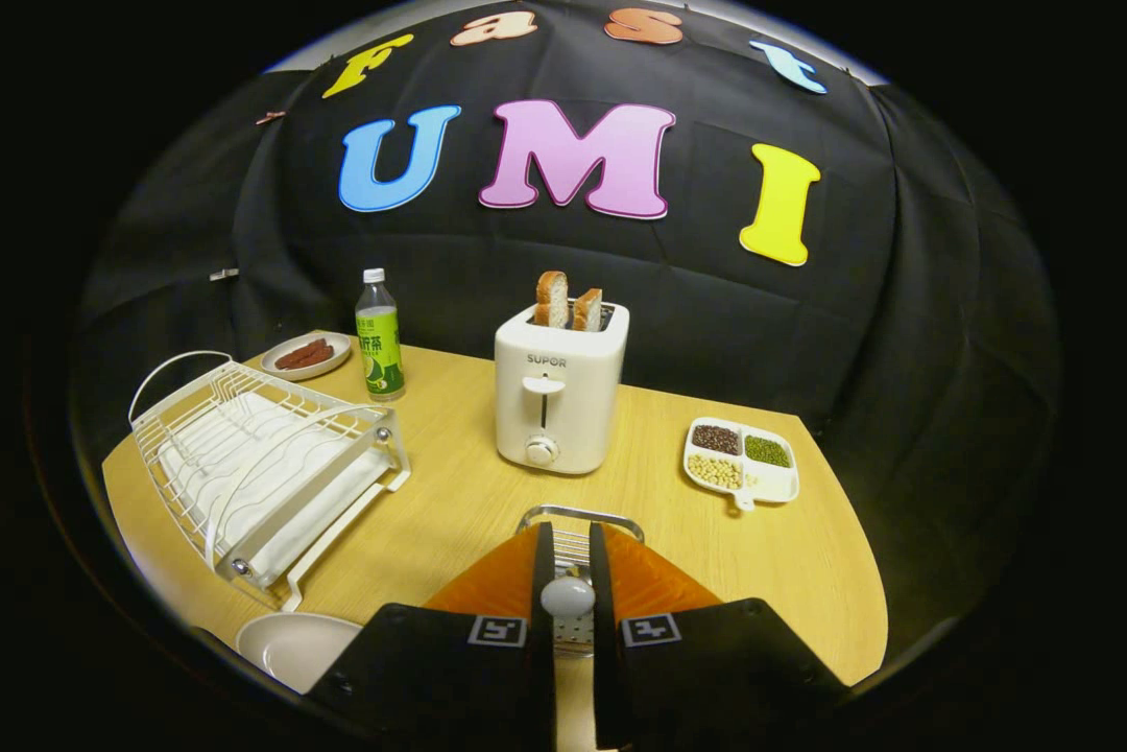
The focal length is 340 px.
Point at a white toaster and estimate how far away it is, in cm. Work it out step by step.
Pixel: (558, 363)
Edge pixels: (495, 373), (616, 393)
Apparent size = √((616 - 495)² + (393 - 373)²) = 123 px
True size ≈ 11.8 cm
Depth = focal length · true size / apparent size = 340 · 11.8 / 123 = 32.6 cm
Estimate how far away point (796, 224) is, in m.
0.506
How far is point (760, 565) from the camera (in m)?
0.246
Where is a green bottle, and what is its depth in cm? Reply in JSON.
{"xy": [378, 309], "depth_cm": 38.9}
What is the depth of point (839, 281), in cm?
55.1
